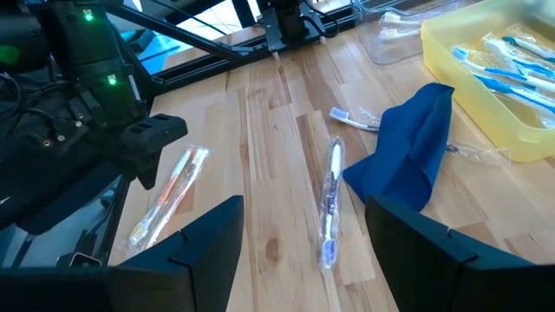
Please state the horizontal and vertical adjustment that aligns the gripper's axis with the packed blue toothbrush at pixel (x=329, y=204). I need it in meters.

It's 0.048 meters right and 0.127 meters down in the gripper's frame.

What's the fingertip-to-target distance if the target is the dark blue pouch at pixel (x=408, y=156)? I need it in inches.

About 11.0 inches straight-line.

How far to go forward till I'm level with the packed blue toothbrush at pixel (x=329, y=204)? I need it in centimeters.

Close to 21.5 centimeters.

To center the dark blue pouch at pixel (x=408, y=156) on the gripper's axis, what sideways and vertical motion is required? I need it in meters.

Aligning the claw with the dark blue pouch at pixel (x=408, y=156) in the gripper frame takes 0.145 meters right and 0.067 meters down.

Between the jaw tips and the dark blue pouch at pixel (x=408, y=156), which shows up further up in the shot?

In the shot, the dark blue pouch at pixel (x=408, y=156) appears further up.

